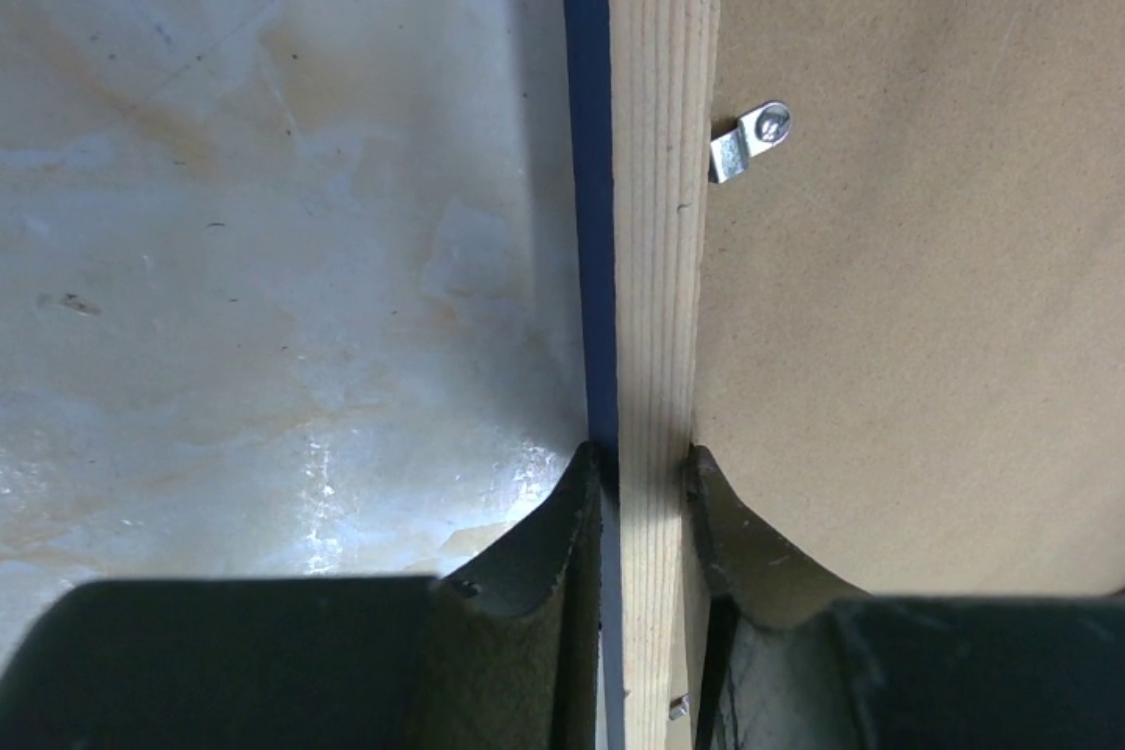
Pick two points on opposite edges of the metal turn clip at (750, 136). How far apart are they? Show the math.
Physical size: about 1.7 cm
Opposite edges: (709, 169), (788, 108)
Size in pixels = sqrt((788 - 709)^2 + (169 - 108)^2) = 100 px
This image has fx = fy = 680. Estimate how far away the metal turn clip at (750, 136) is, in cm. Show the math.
Distance = focal length * physical size / size in pixels = 680 * 1.7 / 100 = 11.6 cm
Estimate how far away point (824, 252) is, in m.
0.140
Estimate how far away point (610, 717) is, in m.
0.204
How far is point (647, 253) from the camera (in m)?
0.115
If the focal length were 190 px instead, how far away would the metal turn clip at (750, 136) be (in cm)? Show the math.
Distance = focal length * physical size / size in pixels = 190 * 1.7 / 100 = 3.2 cm
